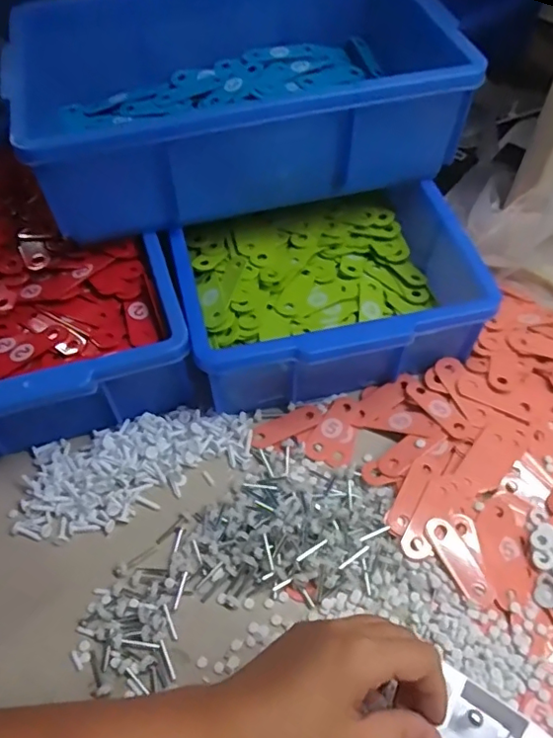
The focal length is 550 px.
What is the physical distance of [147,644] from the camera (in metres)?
0.37

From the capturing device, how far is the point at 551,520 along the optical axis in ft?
1.37

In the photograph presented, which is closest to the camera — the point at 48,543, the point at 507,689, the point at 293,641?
the point at 293,641

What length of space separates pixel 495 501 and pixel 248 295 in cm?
27.3

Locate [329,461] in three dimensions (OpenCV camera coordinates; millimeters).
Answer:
(44, 79, 459)

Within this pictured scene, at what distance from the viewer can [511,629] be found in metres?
0.37

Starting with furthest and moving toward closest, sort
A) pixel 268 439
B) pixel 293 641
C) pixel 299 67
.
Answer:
1. pixel 299 67
2. pixel 268 439
3. pixel 293 641

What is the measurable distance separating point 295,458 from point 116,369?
0.532ft

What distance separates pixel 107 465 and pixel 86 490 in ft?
0.08

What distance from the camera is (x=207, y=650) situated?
0.37 meters

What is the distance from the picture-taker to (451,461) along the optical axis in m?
0.44

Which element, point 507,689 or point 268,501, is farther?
point 268,501

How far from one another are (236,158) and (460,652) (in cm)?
39.9

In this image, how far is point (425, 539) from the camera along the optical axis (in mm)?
404

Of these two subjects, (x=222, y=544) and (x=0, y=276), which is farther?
(x=0, y=276)

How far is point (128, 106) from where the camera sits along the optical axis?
57.6 centimetres

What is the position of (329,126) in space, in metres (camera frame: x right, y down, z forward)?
(0.040, -0.185, 0.449)

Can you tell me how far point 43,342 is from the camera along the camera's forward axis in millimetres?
453

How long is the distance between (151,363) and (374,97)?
0.27 metres

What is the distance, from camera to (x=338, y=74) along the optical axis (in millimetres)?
584

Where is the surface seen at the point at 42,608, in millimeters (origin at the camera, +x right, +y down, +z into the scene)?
(-172, 176, 388)

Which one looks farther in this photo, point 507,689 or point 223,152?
point 223,152

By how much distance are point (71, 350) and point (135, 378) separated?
0.234 feet
